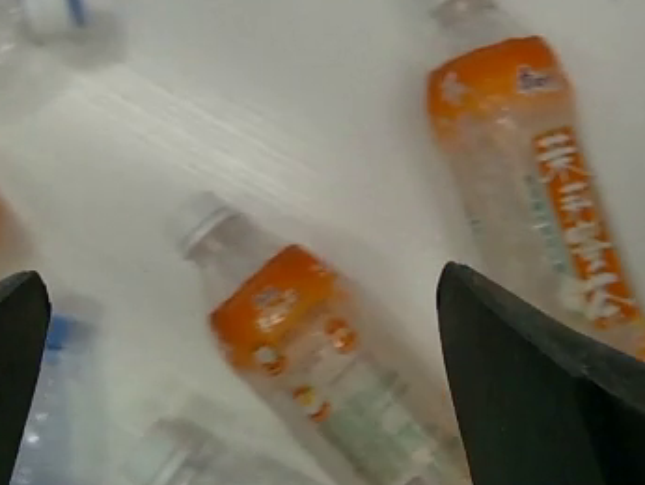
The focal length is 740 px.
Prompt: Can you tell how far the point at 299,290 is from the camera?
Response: 0.314 meters

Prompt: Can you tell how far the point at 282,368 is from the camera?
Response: 0.309 meters

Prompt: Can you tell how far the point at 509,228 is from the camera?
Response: 0.310 meters

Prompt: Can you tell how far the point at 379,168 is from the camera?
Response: 0.367 meters

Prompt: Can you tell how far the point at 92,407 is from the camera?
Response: 0.369 meters

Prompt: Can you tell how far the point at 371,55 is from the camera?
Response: 0.370 meters

